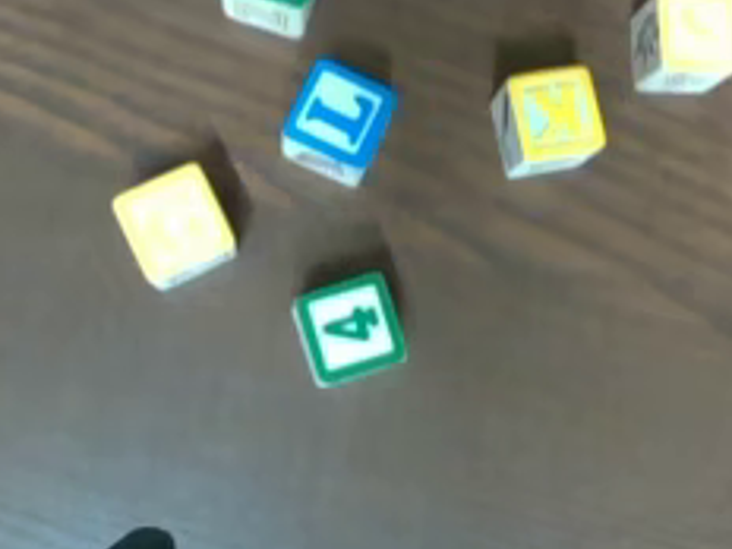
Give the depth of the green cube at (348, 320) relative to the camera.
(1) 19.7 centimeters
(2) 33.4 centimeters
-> 2
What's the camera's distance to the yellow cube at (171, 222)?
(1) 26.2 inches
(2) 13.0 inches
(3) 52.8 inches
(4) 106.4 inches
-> 2
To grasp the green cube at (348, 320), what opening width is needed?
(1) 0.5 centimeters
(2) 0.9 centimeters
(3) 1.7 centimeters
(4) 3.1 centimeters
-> 4
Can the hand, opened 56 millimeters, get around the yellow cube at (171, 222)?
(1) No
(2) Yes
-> 2
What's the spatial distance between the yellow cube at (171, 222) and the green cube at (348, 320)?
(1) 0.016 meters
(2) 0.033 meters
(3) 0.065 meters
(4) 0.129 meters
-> 3
